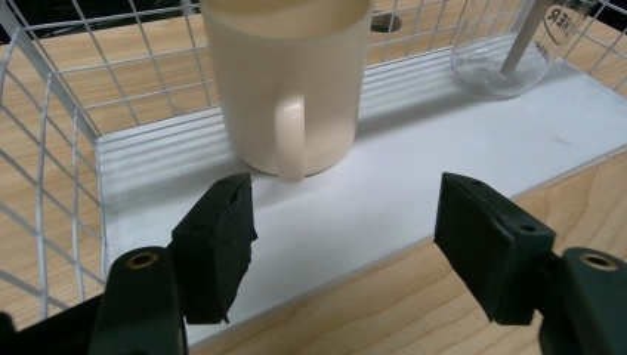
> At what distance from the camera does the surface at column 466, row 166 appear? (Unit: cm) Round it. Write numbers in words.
Twenty-one centimetres.
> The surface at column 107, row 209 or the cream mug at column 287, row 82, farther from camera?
The surface at column 107, row 209.
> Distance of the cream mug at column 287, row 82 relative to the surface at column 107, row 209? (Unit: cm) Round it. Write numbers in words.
Thirteen centimetres.
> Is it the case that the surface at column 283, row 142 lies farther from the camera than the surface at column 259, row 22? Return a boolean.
False
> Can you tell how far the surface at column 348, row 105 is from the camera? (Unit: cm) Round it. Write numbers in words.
Seventeen centimetres.
